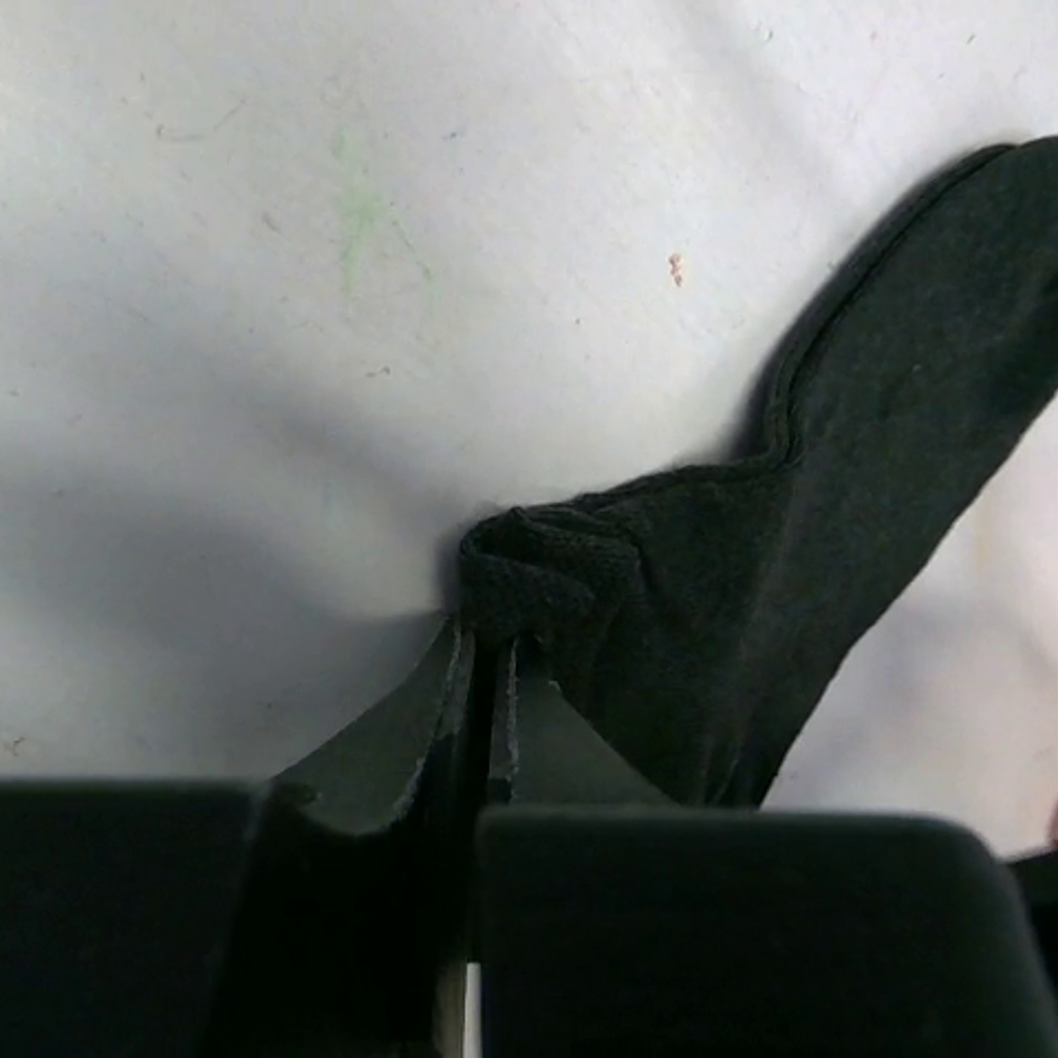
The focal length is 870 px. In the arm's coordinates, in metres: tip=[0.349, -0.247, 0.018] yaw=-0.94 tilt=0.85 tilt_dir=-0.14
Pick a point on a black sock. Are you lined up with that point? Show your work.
Black sock: pixel (862, 486)
Where the gripper would land if it went straight down: (467, 622)
Error right in the picture ≈ 0.110 m
Error up in the picture ≈ 0.010 m
Picture right, in the arm's axes = (cos(yaw), sin(yaw)) = (cos(-0.94), sin(-0.94)) = (0.590, -0.808)
Picture up, in the arm's axes = (-sin(yaw), cos(yaw)) = (0.808, 0.590)
Move = error right * picture right + error up * picture up = 0.110 * (0.590, -0.808) + 0.010 * (0.808, 0.590) = (0.073, -0.083) m
Goal = tip + move = (0.349, -0.247) + (0.073, -0.083) = (0.422, -0.330) m
Distance to move = sqrt(0.073^2 + (-0.083)^2) = 0.111 m
Lined up (within 0.02 m)? 0.111 >= 0.02, so no
